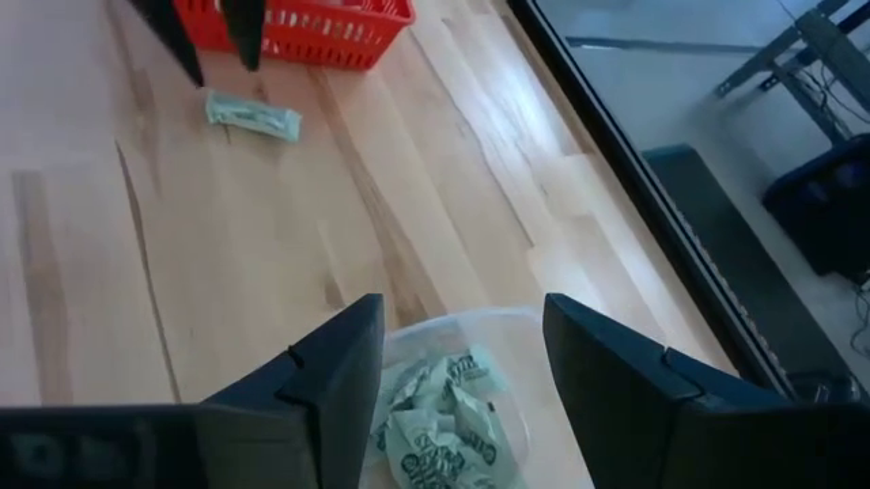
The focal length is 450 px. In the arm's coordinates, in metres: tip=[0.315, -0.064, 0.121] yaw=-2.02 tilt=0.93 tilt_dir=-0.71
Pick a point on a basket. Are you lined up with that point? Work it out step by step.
Basket: pixel (316, 33)
Where the gripper would land if lowered straight down: (361, 409)
Offset right in the image ≈ -0.058 m
Offset up in the image ≈ 0.219 m
Image right, in the arm's axes = (cos(yaw), sin(yaw)) = (cos(-2.02), sin(-2.02)) = (-0.434, -0.901)
Image up, in the arm's axes = (-sin(yaw), cos(yaw)) = (0.901, -0.434)
Move = offset right · image right + offset up · image up = -0.058 · (-0.434, -0.901) + 0.219 · (0.901, -0.434) = (0.222, -0.043) m
Target = tip + move = (0.315, -0.064) + (0.222, -0.043) = (0.537, -0.107) m
Length of the move = √(0.222² + (-0.043)²) = 0.226 m
Lined up (within 0.02 m)? 0.226 ≥ 0.02, so no
